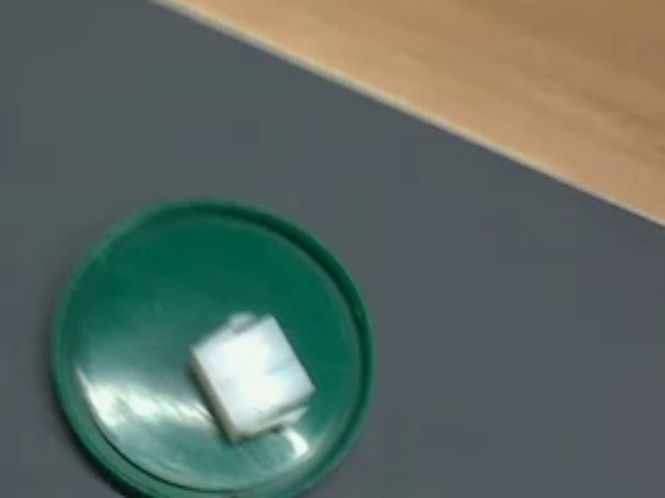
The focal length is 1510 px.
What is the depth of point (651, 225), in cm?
46.7
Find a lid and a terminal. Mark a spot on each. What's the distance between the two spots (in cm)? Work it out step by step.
Lid: pixel (125, 349), depth ≈ 41.1 cm
Terminal: pixel (252, 374), depth ≈ 40.7 cm
Difference in the image plane ≈ 3.5 cm
Depth difference = 41.1 - 40.7 = 0.4 cm
Total distance = √(difference in the image plane² + depth difference²) = √(3.5² + 0.4²) = 3.5 cm
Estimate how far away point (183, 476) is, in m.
0.396
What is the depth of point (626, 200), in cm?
47.1
